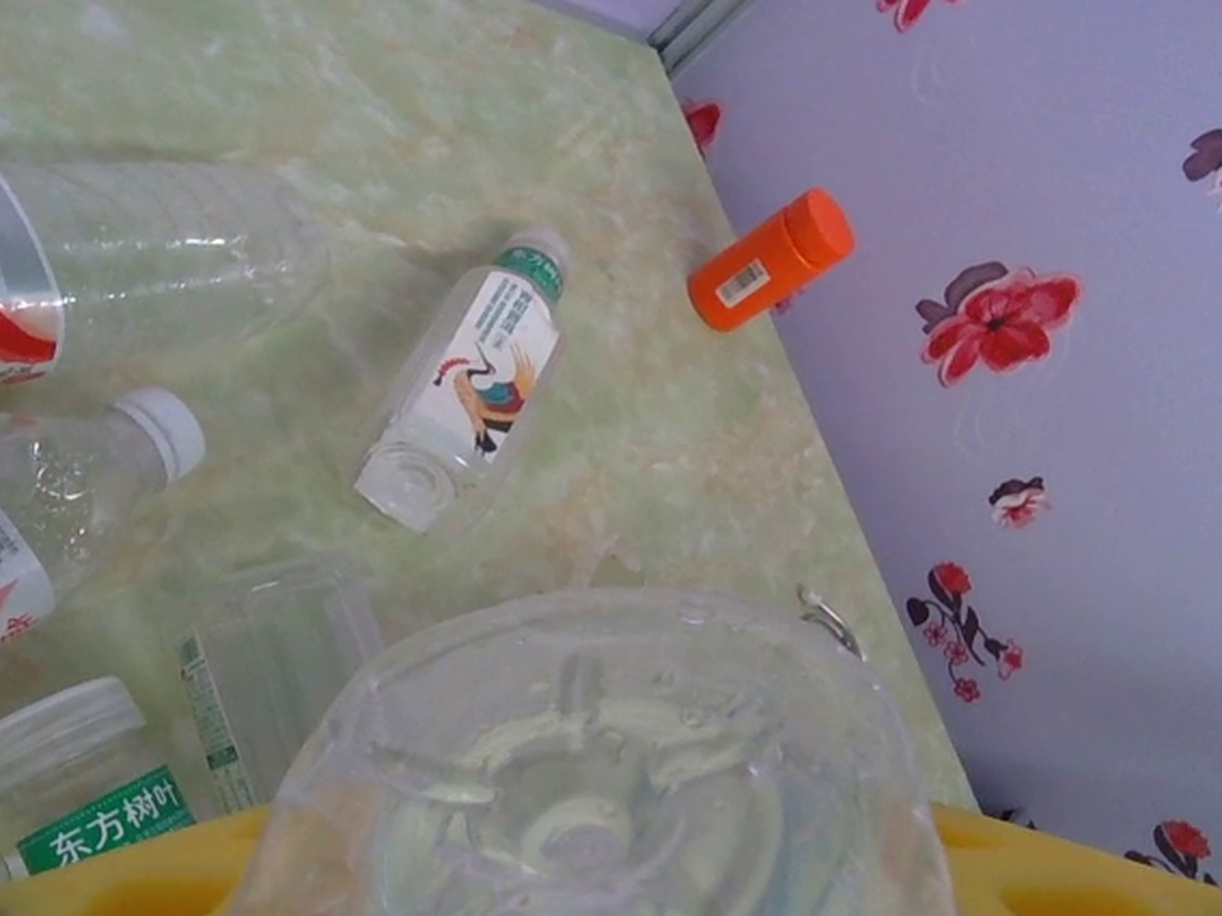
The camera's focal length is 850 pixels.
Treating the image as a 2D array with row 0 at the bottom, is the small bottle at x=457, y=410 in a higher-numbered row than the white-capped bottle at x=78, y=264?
No.
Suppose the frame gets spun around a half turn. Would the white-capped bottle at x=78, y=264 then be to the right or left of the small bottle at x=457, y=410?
Right.
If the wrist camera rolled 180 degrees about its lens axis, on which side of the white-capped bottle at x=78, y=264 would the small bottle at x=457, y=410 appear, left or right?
Left.
